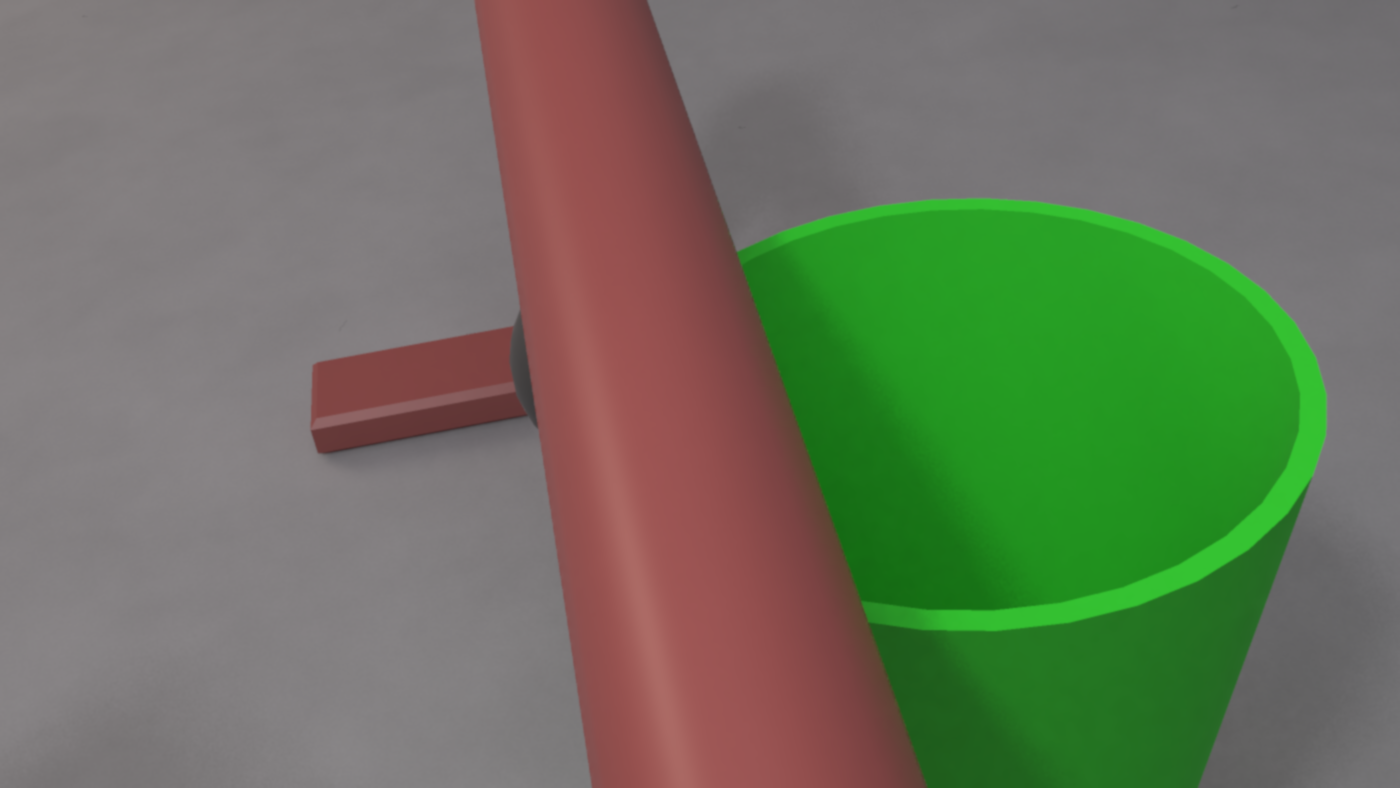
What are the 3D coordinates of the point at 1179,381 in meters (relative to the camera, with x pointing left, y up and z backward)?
(-0.067, 0.002, -0.233)

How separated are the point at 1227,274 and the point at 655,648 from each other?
0.388 feet

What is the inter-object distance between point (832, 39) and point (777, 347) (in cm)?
38.9

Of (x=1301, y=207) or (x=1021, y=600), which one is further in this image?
(x=1301, y=207)

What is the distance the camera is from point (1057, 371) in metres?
0.248

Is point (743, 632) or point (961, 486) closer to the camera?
point (743, 632)

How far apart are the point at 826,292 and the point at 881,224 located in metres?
0.013

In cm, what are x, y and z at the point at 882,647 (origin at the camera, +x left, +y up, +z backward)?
(-2.0, -2.7, -18.0)

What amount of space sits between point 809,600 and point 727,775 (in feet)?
0.068

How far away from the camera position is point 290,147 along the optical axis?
0.589 metres

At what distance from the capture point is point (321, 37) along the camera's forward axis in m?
0.661

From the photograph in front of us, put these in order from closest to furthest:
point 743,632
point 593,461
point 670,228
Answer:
point 743,632 → point 593,461 → point 670,228

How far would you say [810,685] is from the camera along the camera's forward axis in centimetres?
13.1

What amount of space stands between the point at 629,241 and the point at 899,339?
7.8 centimetres

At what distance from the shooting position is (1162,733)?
0.651ft

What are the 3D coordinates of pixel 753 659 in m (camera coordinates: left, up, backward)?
(-0.004, -0.021, -0.132)

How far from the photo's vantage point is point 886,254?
244mm

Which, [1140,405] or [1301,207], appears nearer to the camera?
[1140,405]

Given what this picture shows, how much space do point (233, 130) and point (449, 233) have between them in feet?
0.407

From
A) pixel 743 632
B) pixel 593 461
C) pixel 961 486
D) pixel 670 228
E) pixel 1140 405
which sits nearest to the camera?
pixel 743 632

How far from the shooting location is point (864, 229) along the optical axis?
242mm

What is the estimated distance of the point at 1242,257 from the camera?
18.66 inches

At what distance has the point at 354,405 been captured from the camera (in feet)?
1.452
